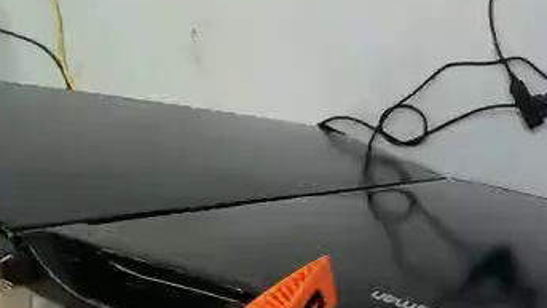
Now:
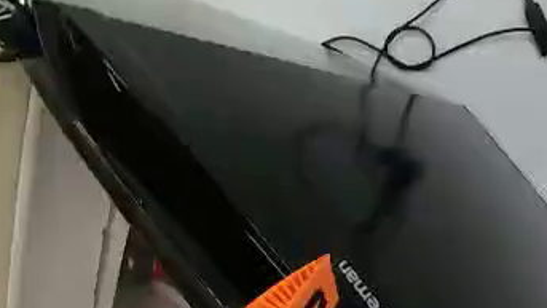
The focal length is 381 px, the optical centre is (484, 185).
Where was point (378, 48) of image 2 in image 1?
[373, 126]
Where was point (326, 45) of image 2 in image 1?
[322, 126]
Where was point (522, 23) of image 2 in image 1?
[507, 99]
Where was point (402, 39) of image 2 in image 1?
[396, 116]
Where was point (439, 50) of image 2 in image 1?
[430, 126]
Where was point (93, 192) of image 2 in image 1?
out of view
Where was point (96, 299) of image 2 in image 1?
out of view
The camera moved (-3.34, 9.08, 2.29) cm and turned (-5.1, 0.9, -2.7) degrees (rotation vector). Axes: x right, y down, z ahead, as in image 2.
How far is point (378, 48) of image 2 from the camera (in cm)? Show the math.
In image 1: (373, 126)
Lens distortion: small
With the camera's turn undone = (373, 126) rotated by (5.1, -0.9, 2.7) degrees = (368, 85)
Shift in y = 85 - 48 = 37 px
Pixels from centre = 85 - 185 = -100 px
Depth = (focal length * move down - pixels from centre * move ahead) / shift = (381 * 9.08 - (-100) * 2.29) / 37 = (3459.48 - (-229)) / 37 = 3688.48 / 37 = 99.7 cm
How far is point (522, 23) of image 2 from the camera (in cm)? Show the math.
In image 1: (507, 99)
Lens distortion: small
With the camera's turn undone = (507, 99) rotated by (5.1, -0.9, 2.7) degrees = (506, 64)
Shift in y = 64 - 23 = 41 px
Pixels from centre = 64 - 185 = -121 px
Depth = (focal length * move down - pixels from centre * move ahead) / shift = (381 * 9.08 - (-121) * 2.29) / 41 = (3459.48 - (-277.09)) / 41 = 3736.57 / 41 = 91.1 cm
